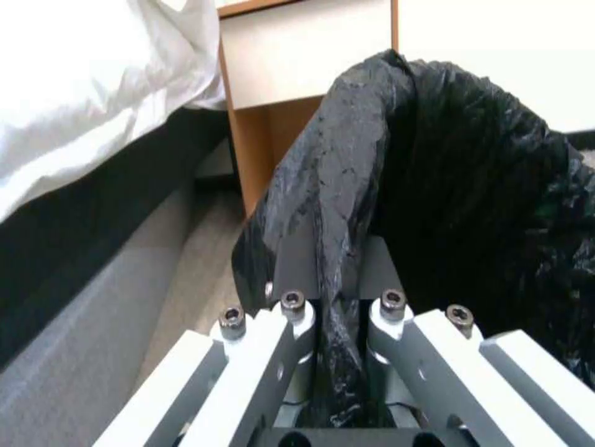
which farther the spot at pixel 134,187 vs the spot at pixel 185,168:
the spot at pixel 185,168
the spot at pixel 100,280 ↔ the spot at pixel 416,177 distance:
47.2 centimetres
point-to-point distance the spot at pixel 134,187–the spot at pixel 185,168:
18.5 centimetres
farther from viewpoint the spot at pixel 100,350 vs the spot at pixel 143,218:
the spot at pixel 143,218
